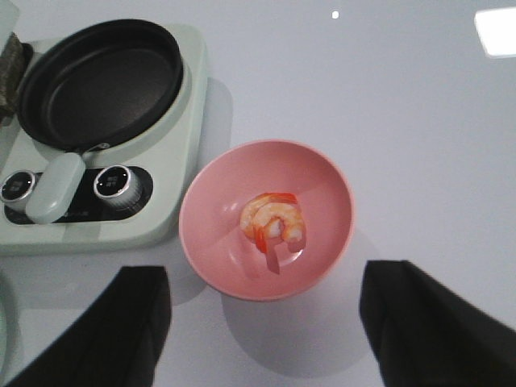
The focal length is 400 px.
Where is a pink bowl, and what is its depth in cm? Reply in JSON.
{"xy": [255, 168], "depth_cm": 34.1}
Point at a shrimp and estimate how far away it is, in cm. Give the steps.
Pixel: (271, 213)
Opposite edges: (253, 232), (301, 216)
Size in the image = sqrt((301 - 253)**2 + (232 - 216)**2) = 51 px
Physical size ~ 4.2 cm
Depth = focal length * physical size / size in the image = 400 * 4.2 / 51 = 32.9 cm
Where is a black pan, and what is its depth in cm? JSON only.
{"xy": [106, 82], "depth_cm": 41.0}
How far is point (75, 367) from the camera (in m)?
0.08
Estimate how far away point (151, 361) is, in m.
0.10
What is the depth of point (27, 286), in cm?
37.0
